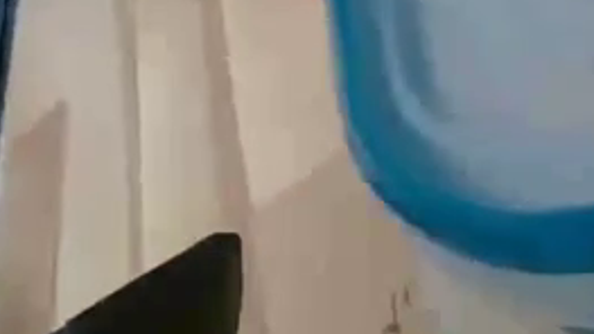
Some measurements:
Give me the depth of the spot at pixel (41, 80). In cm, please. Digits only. 34.8
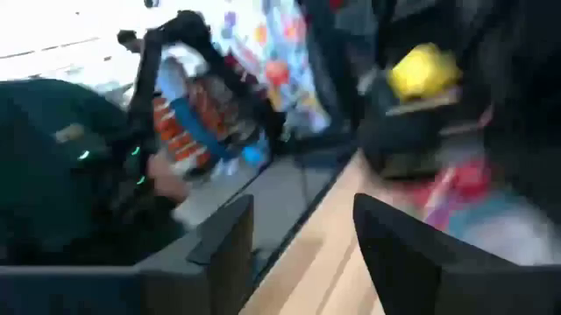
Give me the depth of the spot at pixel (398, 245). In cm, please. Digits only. 7.4
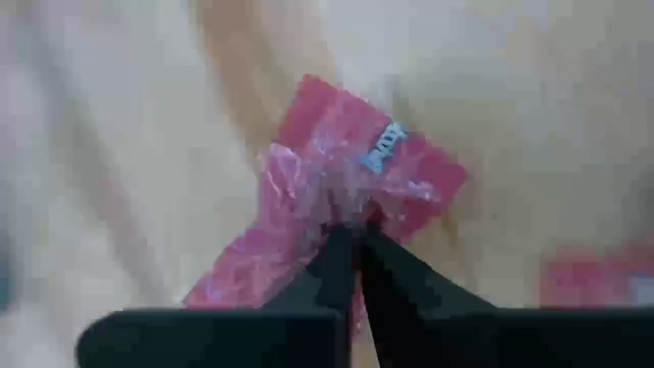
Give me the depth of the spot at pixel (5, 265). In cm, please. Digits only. 20.3
